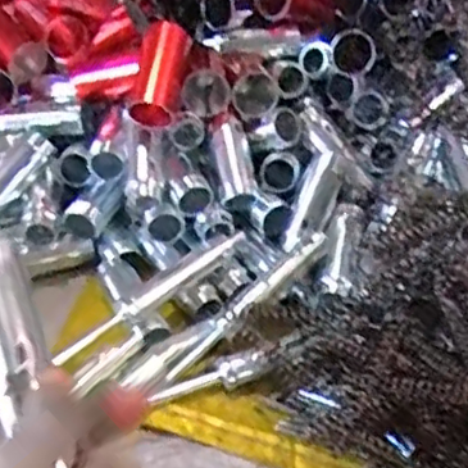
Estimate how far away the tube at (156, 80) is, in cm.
48.9
